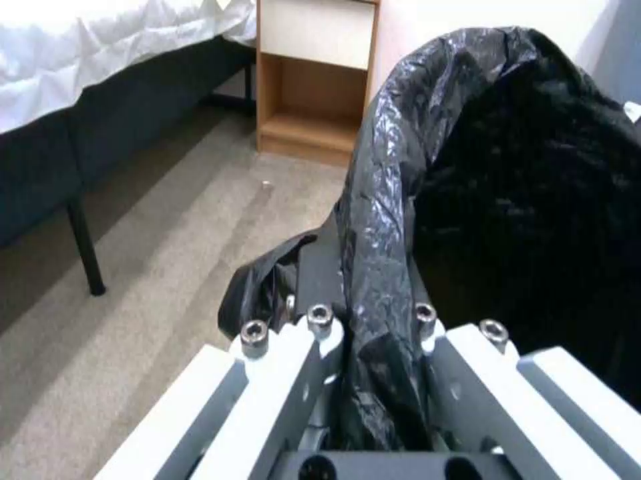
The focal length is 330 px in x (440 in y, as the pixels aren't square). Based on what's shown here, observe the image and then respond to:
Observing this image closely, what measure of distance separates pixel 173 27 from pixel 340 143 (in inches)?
25.43

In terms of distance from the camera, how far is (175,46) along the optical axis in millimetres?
739

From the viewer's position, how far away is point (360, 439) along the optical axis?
0.086 metres

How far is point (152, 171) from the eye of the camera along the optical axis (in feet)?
3.423

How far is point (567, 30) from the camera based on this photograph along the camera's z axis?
1195 mm

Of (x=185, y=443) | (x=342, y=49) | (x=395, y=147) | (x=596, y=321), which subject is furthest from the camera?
(x=342, y=49)

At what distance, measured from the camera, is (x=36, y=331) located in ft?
1.968

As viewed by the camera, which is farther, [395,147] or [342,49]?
[342,49]

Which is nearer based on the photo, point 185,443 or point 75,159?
point 185,443

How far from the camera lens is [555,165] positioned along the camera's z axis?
17.6 centimetres

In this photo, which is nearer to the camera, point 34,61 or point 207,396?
point 207,396

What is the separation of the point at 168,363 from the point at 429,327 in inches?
23.91

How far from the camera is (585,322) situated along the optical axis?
0.194 m

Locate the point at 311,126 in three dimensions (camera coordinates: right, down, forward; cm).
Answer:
(-3.0, -32.8, 129.5)

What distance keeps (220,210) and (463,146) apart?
0.852 meters

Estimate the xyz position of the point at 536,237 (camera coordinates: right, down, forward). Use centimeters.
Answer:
(13.4, 0.1, 19.8)

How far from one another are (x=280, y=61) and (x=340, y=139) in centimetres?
38.2

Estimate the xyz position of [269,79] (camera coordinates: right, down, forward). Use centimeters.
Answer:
(-18.9, -45.0, 124.0)

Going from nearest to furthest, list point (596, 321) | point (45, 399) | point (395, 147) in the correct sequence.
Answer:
1. point (395, 147)
2. point (596, 321)
3. point (45, 399)

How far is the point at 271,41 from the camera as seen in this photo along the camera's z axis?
1.082 m

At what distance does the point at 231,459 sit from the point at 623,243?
0.216 metres

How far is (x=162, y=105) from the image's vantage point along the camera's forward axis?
2.569 feet

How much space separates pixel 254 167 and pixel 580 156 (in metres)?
1.053
